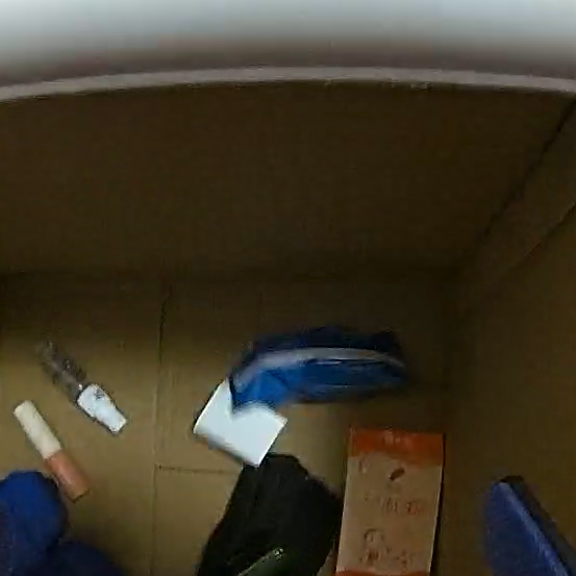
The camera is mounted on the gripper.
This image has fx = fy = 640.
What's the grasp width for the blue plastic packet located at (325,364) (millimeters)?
From the image, the width of the blue plastic packet located at (325,364) is estimated at 48 millimeters.
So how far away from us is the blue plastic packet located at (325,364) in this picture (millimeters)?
The blue plastic packet located at (325,364) appears at a camera distance of 415 millimeters.
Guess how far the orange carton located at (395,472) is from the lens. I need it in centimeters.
The camera sees the orange carton located at (395,472) at a depth of 41 centimeters.
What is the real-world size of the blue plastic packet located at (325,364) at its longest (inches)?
Measured end to end, the blue plastic packet located at (325,364) is approximately 5 inches.
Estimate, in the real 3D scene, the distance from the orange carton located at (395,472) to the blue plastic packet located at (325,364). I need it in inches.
distance from the orange carton located at (395,472) to the blue plastic packet located at (325,364) is roughly 3 inches
